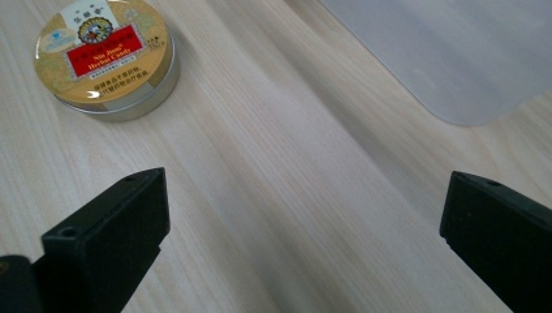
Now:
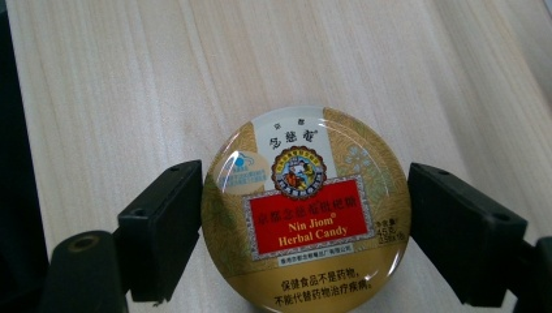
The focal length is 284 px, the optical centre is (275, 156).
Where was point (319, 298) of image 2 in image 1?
[119, 87]
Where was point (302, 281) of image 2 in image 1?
[107, 82]
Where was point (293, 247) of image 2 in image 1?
[98, 67]
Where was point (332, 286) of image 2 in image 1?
[126, 79]
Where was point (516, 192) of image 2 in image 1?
[257, 21]
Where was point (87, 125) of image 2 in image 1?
out of view
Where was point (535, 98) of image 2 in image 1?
out of view
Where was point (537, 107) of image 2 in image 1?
out of view
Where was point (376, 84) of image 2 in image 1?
out of view
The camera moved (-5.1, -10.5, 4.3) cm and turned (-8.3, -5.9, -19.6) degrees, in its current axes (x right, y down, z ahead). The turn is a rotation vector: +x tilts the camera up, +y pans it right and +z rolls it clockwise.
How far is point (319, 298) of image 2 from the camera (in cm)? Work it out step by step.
Match in image 1: (119, 87)
Lens distortion: small
Without the rotation = (119, 87) rotated by (8.3, 5.9, 19.6) degrees = (186, 1)
Shift in y = 1 - 298 = -297 px
Pixels from centre = 1 - 156 = -155 px
Depth = (focal length · move down - pixels from centre · move ahead) / shift = (284 · (-10.5) - (-155) · 4.3) / (-297) = (-2982 - (-666.5)) / (-297) = -2315.5 / (-297) = 7.8 cm
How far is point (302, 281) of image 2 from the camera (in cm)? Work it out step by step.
Match in image 1: (107, 82)
Lens distortion: small
Without the rotation = (107, 82) rotated by (8.3, 5.9, 19.6) degrees = (176, -7)
Shift in y = -7 - 281 = -288 px
Pixels from centre = -7 - 156 = -163 px
Depth = (focal length · move down - pixels from centre · move ahead) / shift = (284 · (-10.5) - (-163) · 4.3) / (-288) = (-2982 - (-700.9)) / (-288) = -2281.1 / (-288) = 7.9 cm
